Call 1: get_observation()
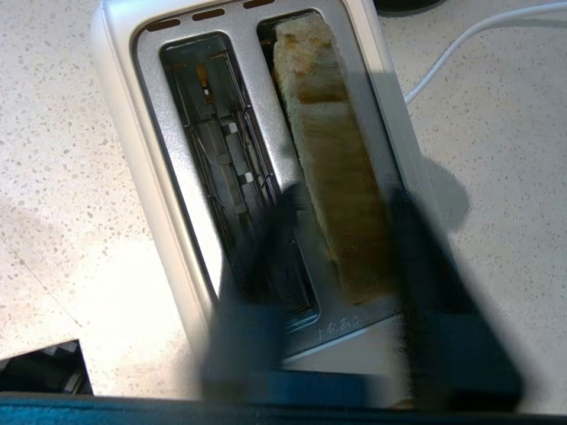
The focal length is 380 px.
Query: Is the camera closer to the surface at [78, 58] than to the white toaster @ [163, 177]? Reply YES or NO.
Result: NO
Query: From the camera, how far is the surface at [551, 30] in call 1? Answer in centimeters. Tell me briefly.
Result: 35.7 centimeters from the camera.
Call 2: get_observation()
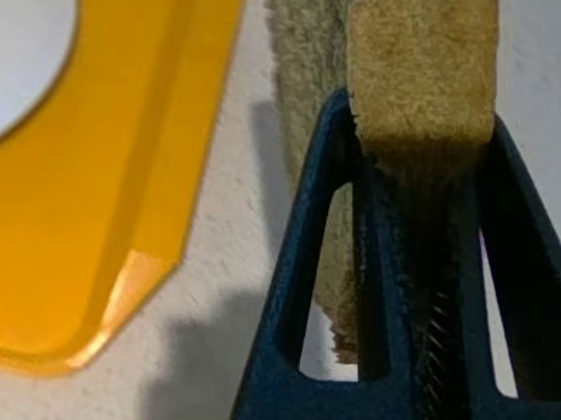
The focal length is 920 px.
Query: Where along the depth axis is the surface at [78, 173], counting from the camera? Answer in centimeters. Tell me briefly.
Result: 48.8 centimeters.
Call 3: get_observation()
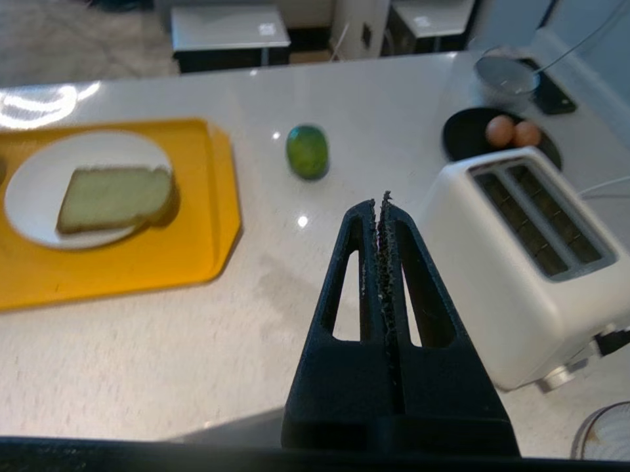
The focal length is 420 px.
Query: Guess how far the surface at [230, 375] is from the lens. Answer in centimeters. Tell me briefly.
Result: The surface at [230, 375] sits about 46.1 centimeters away.
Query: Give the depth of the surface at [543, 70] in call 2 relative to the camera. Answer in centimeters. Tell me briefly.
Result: It's 58.3 centimeters away.
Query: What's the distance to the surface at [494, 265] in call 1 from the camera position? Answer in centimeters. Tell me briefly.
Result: About 34.6 centimeters.
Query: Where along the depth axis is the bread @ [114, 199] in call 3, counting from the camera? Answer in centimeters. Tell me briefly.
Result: The depth is 54.7 centimeters.
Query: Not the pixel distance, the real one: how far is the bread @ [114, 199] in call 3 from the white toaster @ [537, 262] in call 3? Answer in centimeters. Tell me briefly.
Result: They're about 49.4 centimeters apart.
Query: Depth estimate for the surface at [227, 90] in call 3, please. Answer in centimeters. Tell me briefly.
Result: I'd say 74.1 centimeters.
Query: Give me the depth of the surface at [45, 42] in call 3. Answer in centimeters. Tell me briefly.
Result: Approximately 211.4 centimeters.
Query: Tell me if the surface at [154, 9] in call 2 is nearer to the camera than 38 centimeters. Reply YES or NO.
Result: NO
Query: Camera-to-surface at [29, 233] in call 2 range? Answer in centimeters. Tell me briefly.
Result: Its depth is about 47.2 centimeters.
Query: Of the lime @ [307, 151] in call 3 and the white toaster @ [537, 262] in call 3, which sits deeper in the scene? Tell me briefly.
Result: The lime is further.
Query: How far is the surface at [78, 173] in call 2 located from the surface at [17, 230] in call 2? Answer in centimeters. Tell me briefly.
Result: Somewhere around 4.3 centimeters.
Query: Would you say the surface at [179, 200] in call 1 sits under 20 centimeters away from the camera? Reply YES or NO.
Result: YES
